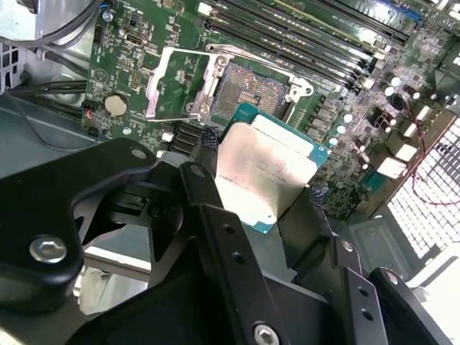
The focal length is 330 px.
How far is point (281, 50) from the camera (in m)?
0.281
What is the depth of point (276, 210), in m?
0.155
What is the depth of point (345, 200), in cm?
37.1
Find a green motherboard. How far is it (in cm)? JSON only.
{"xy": [338, 68], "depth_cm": 28.7}
